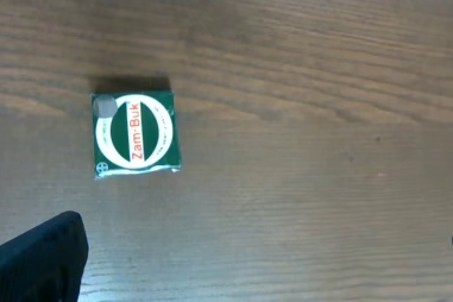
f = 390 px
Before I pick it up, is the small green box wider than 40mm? yes
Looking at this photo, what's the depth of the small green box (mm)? 294
